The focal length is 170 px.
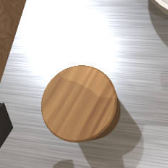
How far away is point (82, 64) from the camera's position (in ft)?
0.463

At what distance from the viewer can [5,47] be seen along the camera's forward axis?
64.0 cm

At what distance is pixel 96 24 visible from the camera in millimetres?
148

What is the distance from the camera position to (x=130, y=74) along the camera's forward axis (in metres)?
0.128

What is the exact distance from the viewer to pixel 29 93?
0.478ft

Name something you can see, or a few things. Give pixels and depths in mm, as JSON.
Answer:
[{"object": "cylinder", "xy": [80, 104], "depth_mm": 91}]

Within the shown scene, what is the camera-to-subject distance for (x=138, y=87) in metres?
0.124

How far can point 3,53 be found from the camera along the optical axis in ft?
2.087
